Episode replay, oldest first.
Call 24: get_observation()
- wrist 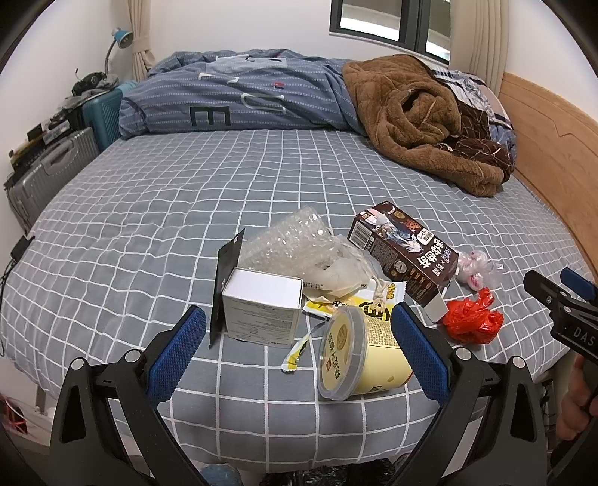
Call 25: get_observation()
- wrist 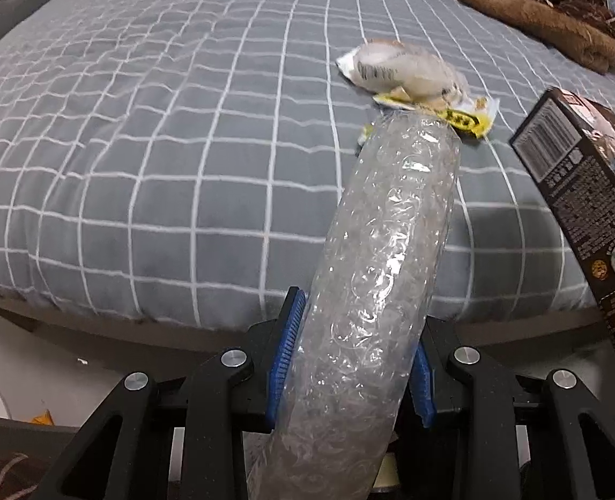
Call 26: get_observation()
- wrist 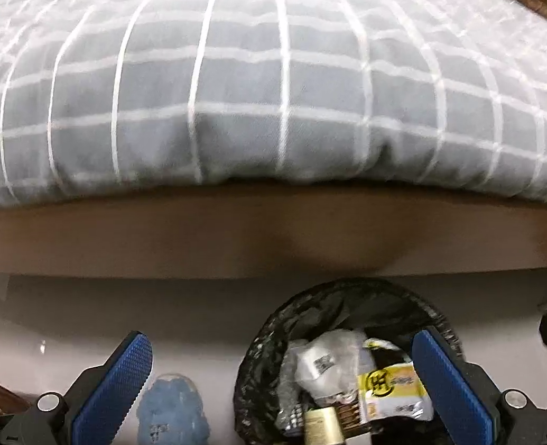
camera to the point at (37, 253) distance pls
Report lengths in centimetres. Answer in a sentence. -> Along the camera's viewing axis, the point at (37, 253) is 30.2 centimetres out.
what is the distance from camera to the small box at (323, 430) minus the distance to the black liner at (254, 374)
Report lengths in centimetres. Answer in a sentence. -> Relative to the black liner at (254, 374), the small box at (323, 430) is further back by 8.6 centimetres.
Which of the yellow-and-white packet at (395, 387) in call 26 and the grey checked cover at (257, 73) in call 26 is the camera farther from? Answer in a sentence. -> Given the yellow-and-white packet at (395, 387) in call 26 and the grey checked cover at (257, 73) in call 26, the farther one from the lens is the yellow-and-white packet.
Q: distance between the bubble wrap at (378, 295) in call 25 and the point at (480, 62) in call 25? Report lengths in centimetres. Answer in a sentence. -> The distance from the bubble wrap at (378, 295) in call 25 to the point at (480, 62) in call 25 is 43.9 centimetres.
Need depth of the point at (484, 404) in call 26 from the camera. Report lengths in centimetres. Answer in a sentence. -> From where the picture was taken, the point at (484, 404) in call 26 is about 6.0 centimetres away.
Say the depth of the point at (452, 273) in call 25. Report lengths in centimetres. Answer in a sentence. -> The range from the camera to the point at (452, 273) in call 25 is 21.5 centimetres.
